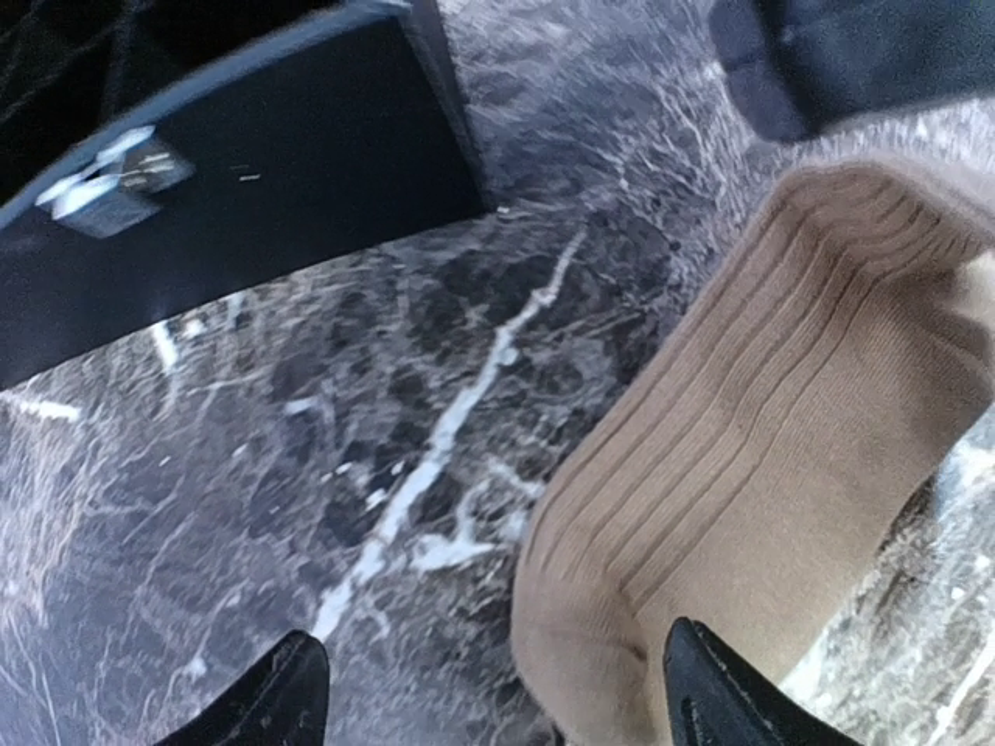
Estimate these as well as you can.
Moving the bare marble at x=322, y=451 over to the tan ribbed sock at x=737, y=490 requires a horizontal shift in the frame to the right.
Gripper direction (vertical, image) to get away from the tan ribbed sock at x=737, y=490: down.
